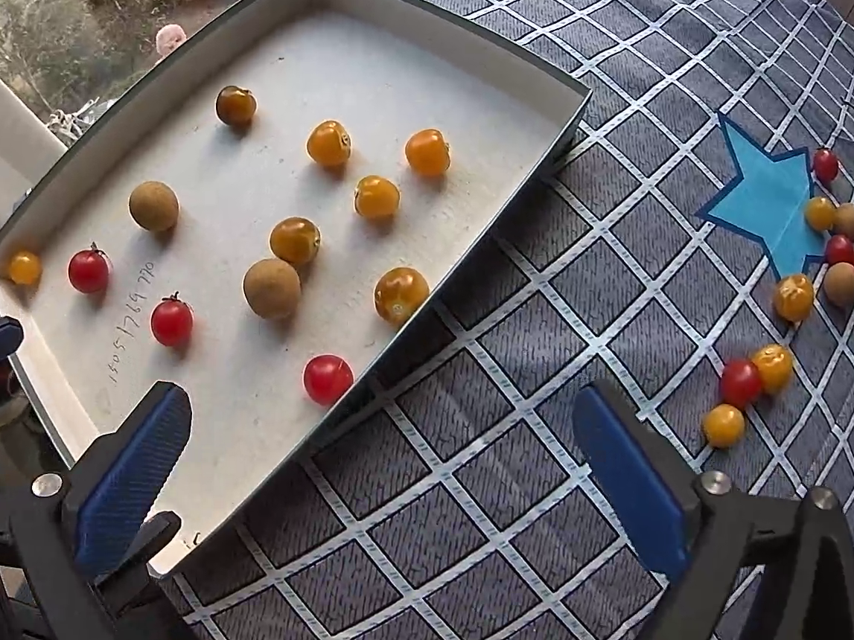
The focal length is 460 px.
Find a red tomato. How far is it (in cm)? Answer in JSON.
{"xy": [327, 379], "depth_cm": 17.3}
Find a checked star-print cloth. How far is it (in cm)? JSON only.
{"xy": [540, 528], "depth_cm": 15.6}
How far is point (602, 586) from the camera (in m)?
0.141
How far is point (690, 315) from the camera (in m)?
0.182
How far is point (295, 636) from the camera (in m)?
0.145
